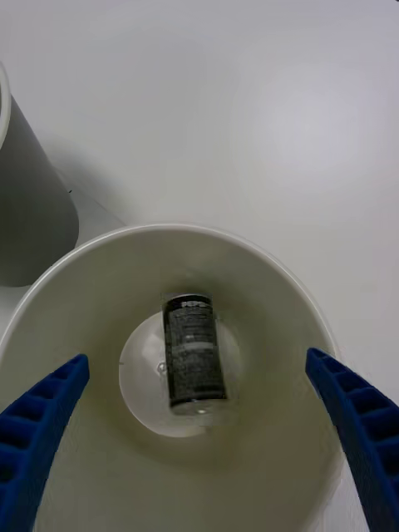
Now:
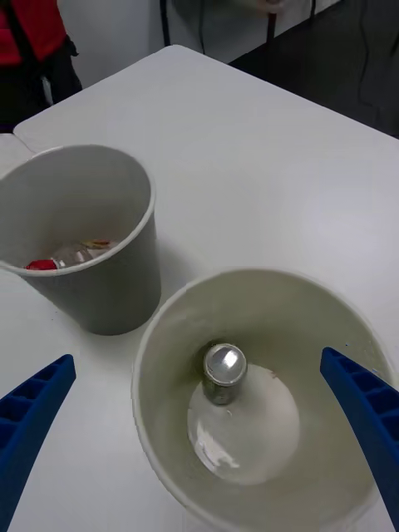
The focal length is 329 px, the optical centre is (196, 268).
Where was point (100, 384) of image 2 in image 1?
hidden
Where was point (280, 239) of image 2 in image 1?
[226, 148]
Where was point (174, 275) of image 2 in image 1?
[94, 203]
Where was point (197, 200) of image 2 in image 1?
[119, 96]
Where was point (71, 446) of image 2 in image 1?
out of view
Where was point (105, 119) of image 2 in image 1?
out of view
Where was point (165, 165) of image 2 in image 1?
[73, 41]
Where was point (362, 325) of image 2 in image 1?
[309, 306]
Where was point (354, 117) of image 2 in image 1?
out of view
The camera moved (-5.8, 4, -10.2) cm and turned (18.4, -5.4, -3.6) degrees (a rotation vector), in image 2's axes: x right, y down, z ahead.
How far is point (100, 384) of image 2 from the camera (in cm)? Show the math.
Match in image 1: hidden, so can't triangulate
Depth by eye ≈ 48.2 cm
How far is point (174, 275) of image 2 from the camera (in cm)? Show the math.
Match in image 1: (94, 203)
Lens distortion: small
With the camera's turn undone = (94, 203) rotated by (-18.4, 5.4, 3.6) degrees = (129, 305)
Parallax in x = 129 - 174 = -45 px
Pixels from centre = 129 - 196 = -67 px
Depth = (focal length × move right - pixels from centre × move ahead) / parallax = (329 × (-5.8) - (-67) × (-10.2)) / (-45) = (-1908.2 - 683.4) / (-45) = -2591.6 / (-45) = 57.6 cm
